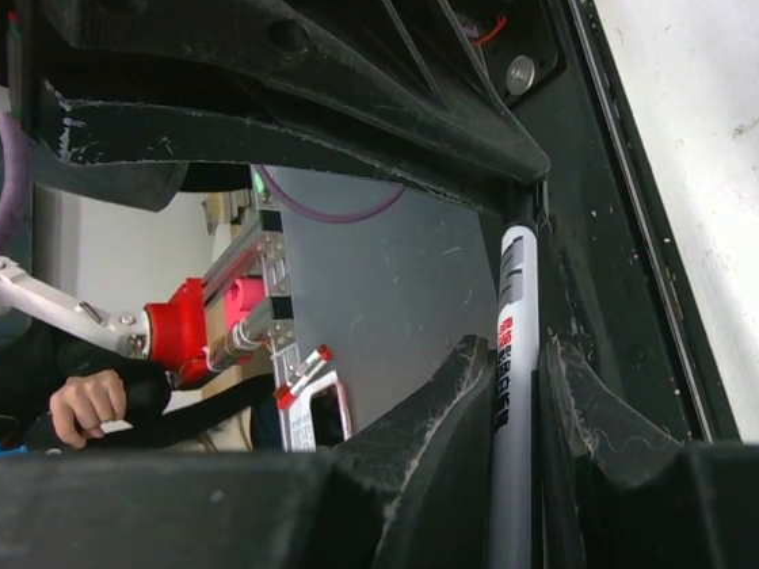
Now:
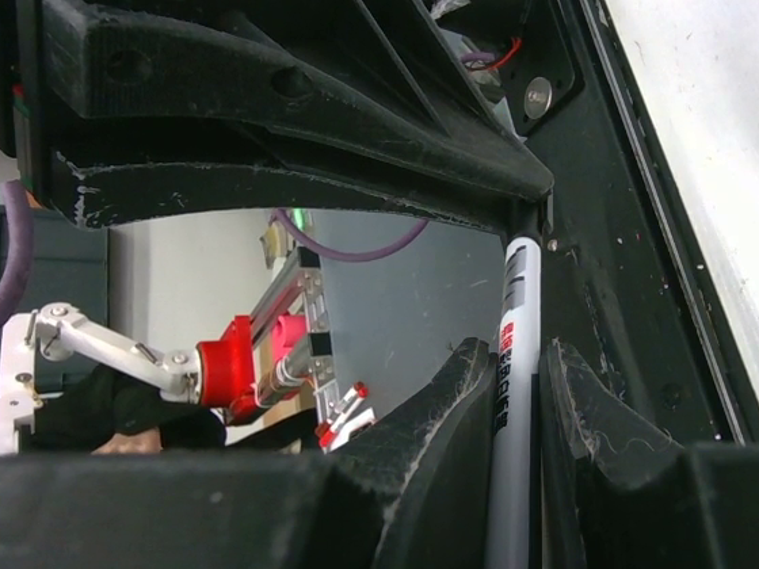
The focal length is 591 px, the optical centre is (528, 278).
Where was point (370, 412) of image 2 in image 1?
[334, 375]
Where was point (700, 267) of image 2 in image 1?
[666, 240]
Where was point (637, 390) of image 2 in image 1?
[604, 351]
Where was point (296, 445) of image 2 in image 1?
[249, 409]
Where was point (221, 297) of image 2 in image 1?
[158, 262]
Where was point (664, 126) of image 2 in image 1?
[641, 109]
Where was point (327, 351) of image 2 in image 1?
[288, 315]
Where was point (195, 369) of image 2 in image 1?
[143, 330]
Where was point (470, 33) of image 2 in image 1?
[457, 8]
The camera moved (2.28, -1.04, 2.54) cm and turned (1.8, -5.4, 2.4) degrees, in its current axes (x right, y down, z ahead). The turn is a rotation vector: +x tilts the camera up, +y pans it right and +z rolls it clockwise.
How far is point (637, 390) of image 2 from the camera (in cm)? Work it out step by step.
Match in image 1: (604, 351)
Lens distortion: small
Corrected for the turn = (604, 351) rotated by (-1.8, 5.4, -2.4) degrees = (665, 367)
Shift in x = 665 - 637 = 28 px
Pixels from centre = 665 - 528 = 137 px
Depth = (focal length · move right - pixels from centre · move ahead) / shift = (591 · 2.28 - 137 · 2.54) / 28 = (1347.48 - 347.98) / 28 = 999.5 / 28 = 35.7 cm
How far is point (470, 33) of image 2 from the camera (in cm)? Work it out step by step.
Match in image 1: (457, 8)
Lens distortion: small
Corrected for the turn = (457, 8) rotated by (-1.8, 5.4, -2.4) degrees = (503, 34)
Shift in x = 503 - 470 = 33 px
Pixels from centre = 503 - 528 = -25 px
Depth = (focal length · move right - pixels from centre · move ahead) / shift = (591 · 2.28 - (-25) · 2.54) / 33 = (1347.48 - (-63.5)) / 33 = 1410.98 / 33 = 42.8 cm
